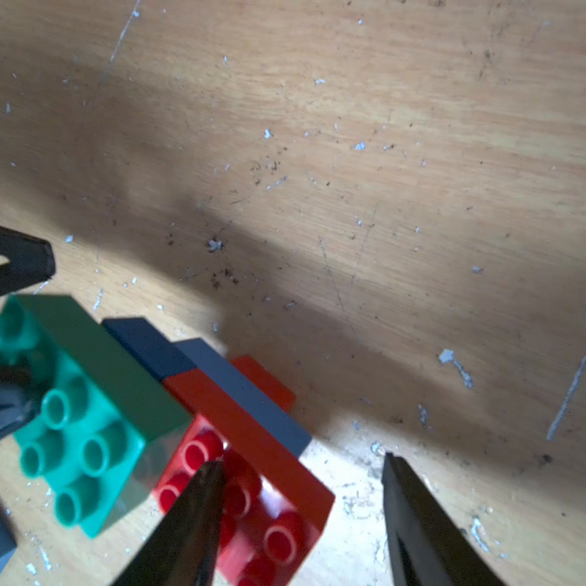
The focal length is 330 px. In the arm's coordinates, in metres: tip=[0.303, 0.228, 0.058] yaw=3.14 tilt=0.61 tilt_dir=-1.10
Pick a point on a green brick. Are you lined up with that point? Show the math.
Green brick: at (102, 438)
Going straight down, the gripper lands at: (296, 477)
Offset right in the picture ≈ -0.040 m
Offset up in the picture ≈ 0.016 m
Picture right, in the arm's axes = (cos(yaw), sin(yaw)) = (cos(3.14), sin(3.14)) = (-1.000, 0.002)
Picture up, in the arm's axes = (-sin(yaw), cos(yaw)) = (-0.002, -1.000)
Move = offset right × picture right + offset up × picture up = -0.040 × (-1.000, 0.002) + 0.016 × (-0.002, -1.000) = (0.040, -0.016) m
Target = tip + move = (0.303, 0.228) + (0.040, -0.016) = (0.343, 0.212) m
Distance to move = √(0.040² + (-0.016)²) = 0.043 m
Lined up (within 0.02 m)? 0.043 ≥ 0.02, so no
